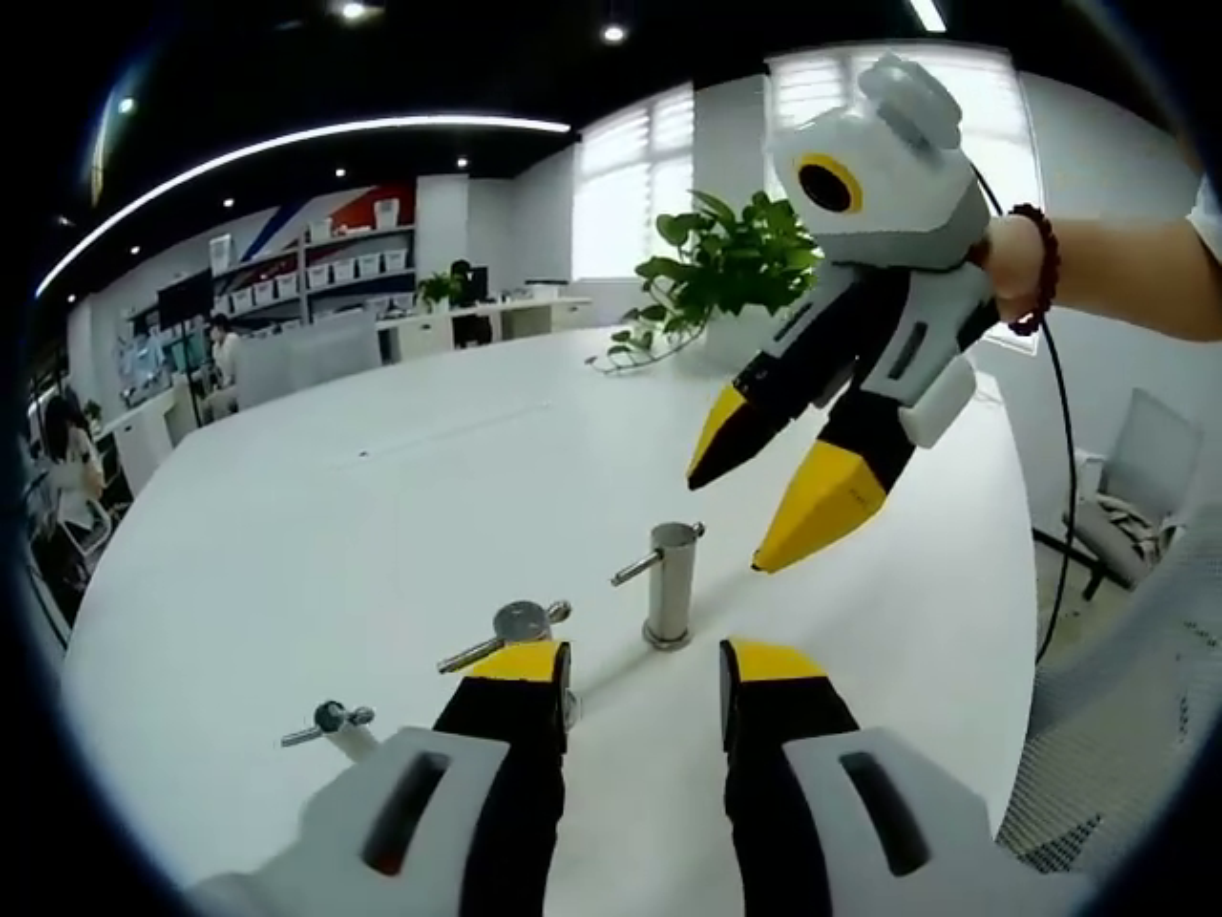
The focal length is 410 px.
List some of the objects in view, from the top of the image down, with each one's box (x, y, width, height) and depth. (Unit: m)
1. white window blind: [573, 86, 122, 193]; 2.866 m
2. green potted plant: [607, 191, 212, 180]; 0.656 m
3. white storage bin: [374, 199, 25, 30]; 3.437 m
4. white storage bin: [384, 248, 23, 25]; 3.733 m
5. white storage bin: [357, 252, 25, 27]; 3.524 m
6. white storage bin: [332, 258, 23, 25]; 3.336 m
7. green potted plant: [416, 271, 46, 40]; 2.733 m
8. gray office chair: [288, 309, 94, 81]; 0.778 m

